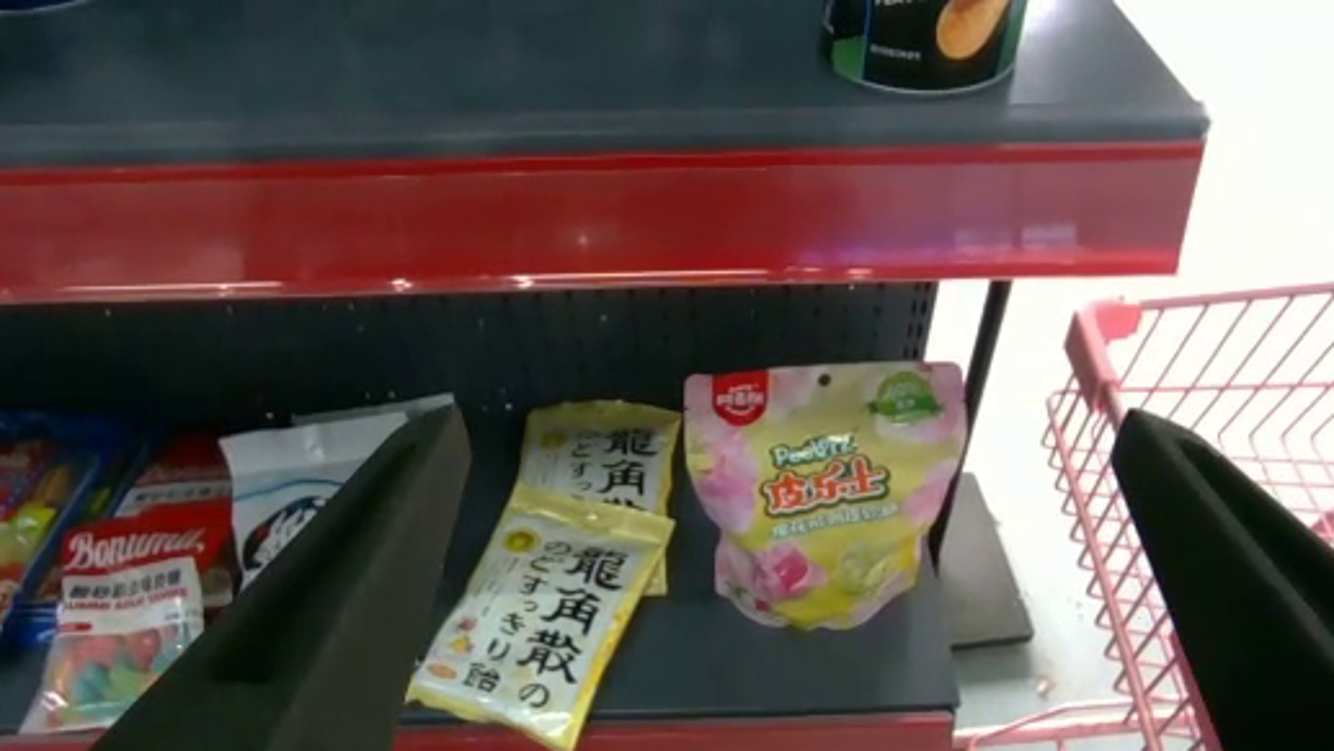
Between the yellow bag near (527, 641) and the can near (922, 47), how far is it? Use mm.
About 453 millimeters.
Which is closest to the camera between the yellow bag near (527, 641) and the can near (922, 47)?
The can is closest.
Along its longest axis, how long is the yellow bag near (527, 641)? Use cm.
around 18.1 centimeters
